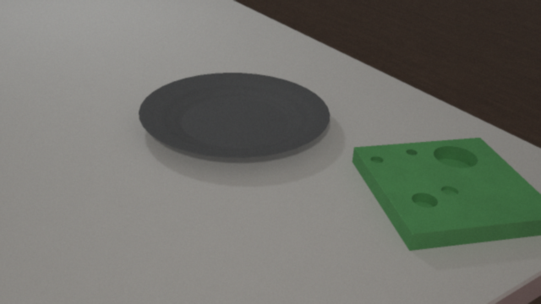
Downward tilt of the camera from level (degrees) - 30°
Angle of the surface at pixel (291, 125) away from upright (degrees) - 70°
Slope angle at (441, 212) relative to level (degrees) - 0°
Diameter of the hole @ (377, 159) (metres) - 0.012 m
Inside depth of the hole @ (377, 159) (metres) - 0.004 m
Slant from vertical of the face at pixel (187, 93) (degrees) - 72°
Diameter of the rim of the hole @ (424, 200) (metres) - 0.021 m
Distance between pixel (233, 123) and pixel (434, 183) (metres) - 0.216 m
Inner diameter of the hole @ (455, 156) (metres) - 0.040 m
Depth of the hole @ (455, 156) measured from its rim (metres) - 0.014 m
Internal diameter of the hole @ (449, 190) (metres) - 0.014 m
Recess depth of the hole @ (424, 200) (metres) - 0.009 m
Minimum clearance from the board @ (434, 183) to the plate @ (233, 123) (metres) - 0.036 m
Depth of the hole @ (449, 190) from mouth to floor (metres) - 0.004 m
